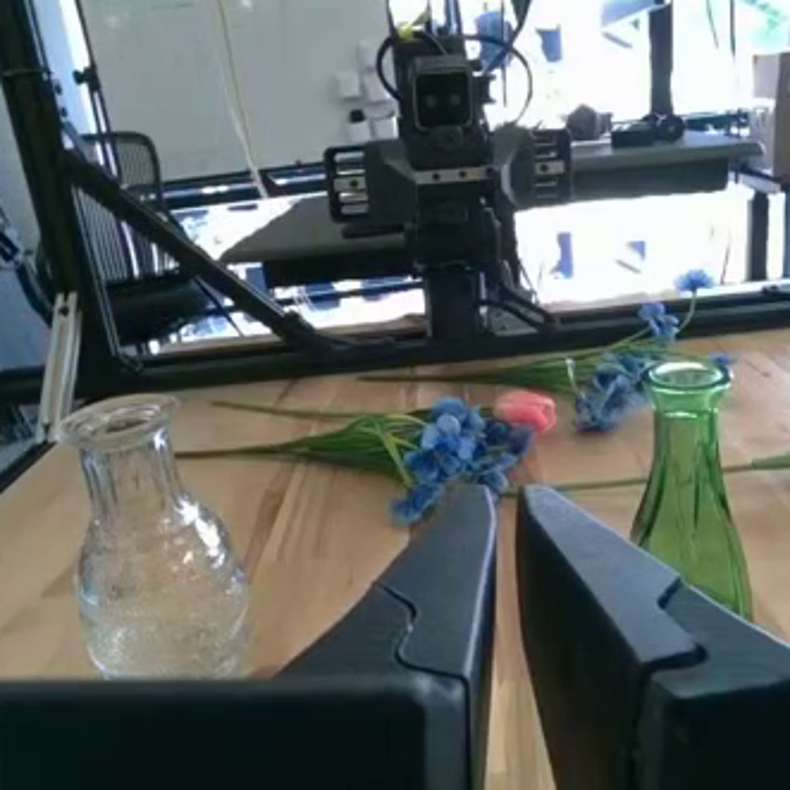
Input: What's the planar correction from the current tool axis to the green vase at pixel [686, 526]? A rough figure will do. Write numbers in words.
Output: nine centimetres right, eleven centimetres down
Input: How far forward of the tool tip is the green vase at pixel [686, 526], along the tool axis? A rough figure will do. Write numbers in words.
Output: seventeen centimetres
